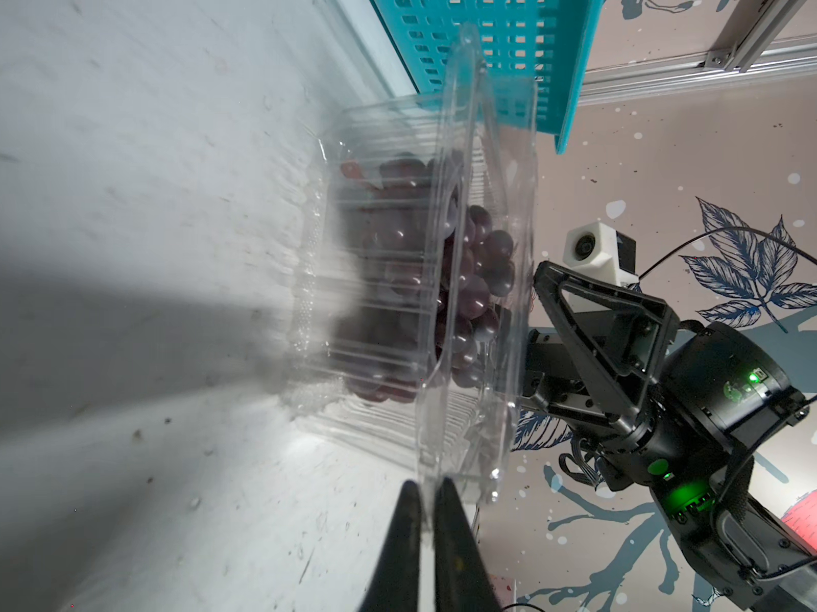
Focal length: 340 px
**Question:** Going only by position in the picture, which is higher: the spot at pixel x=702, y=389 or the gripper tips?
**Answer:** the spot at pixel x=702, y=389

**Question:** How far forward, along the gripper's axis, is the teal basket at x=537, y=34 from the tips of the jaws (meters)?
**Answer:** 0.140 meters

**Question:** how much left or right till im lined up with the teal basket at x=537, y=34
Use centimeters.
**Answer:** 5.4 centimeters right

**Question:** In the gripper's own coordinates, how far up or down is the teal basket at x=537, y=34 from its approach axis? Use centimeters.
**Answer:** 12.0 centimeters up

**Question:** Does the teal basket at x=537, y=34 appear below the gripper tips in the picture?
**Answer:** no

